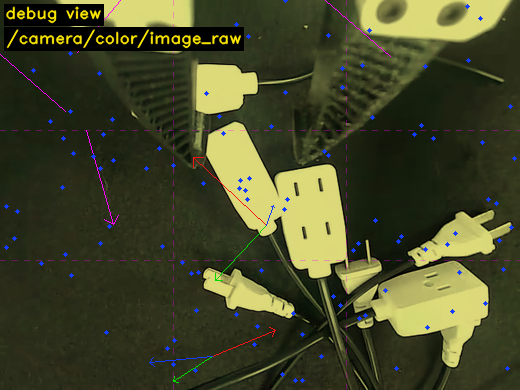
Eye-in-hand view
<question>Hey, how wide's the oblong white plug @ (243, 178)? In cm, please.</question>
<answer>2.1</answer>
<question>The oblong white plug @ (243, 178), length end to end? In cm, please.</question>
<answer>5.5</answer>
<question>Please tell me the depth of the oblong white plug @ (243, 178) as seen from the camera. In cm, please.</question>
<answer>16.4</answer>
